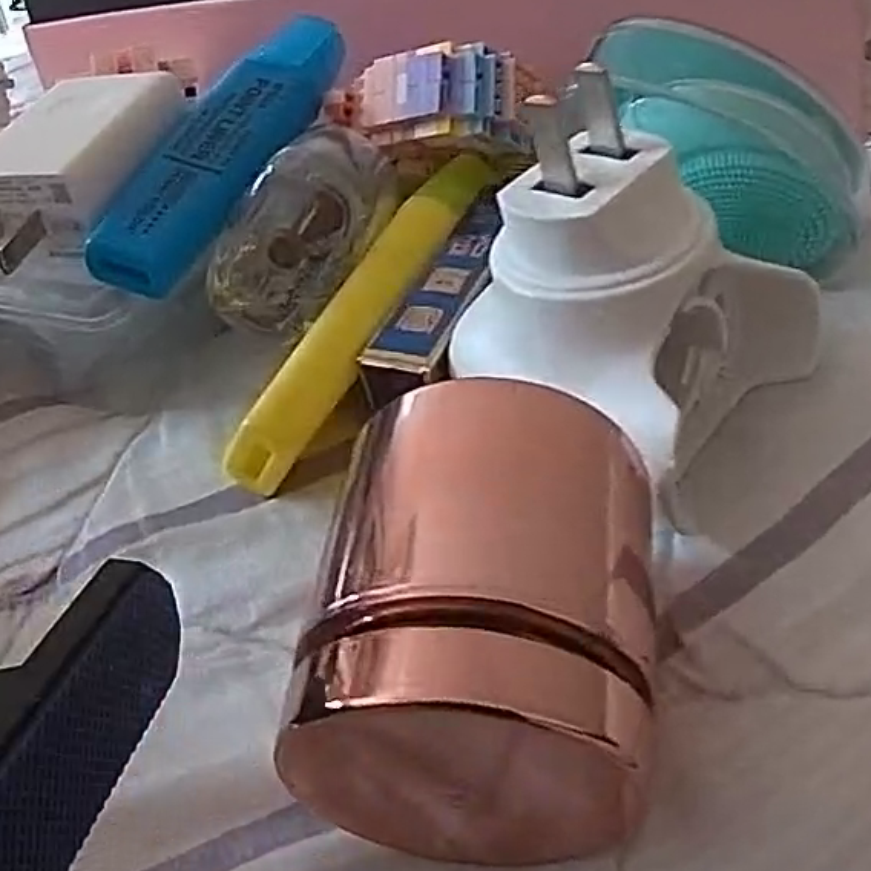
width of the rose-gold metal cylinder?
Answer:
About 4.0 cm
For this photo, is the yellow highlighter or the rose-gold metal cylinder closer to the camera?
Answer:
The rose-gold metal cylinder
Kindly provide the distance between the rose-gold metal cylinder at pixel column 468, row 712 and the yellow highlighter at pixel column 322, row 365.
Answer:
About 9.3 cm
